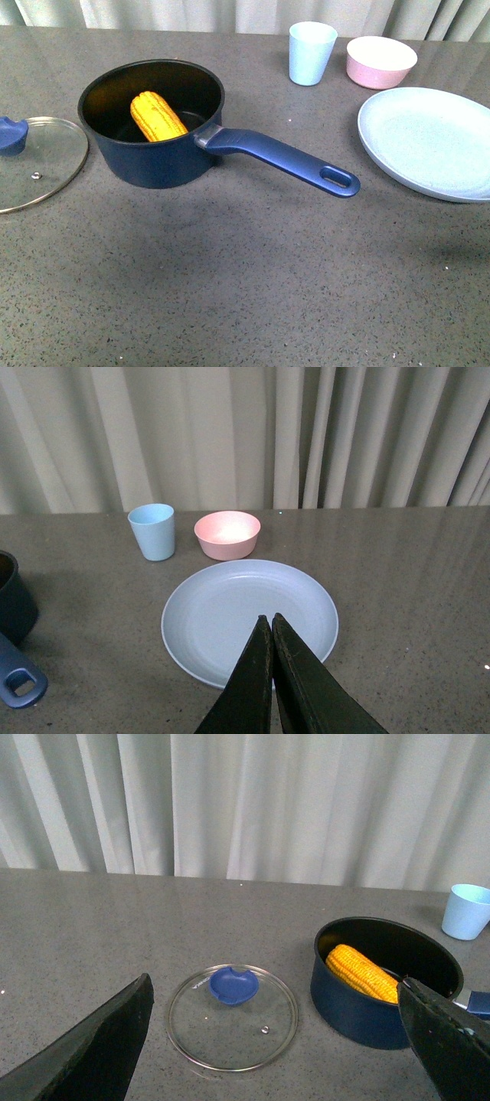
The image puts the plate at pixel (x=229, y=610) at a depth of 42.1 centimeters.
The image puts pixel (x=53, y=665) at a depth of 36.1 centimeters.
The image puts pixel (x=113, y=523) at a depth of 65.7 centimeters.
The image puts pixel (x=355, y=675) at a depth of 34.2 centimeters.
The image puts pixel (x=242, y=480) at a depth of 66.5 centimeters.
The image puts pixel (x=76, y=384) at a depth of 56.8 centimeters.
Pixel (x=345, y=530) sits 61.9 centimeters from the camera.
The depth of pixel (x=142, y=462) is 63.1 centimeters.
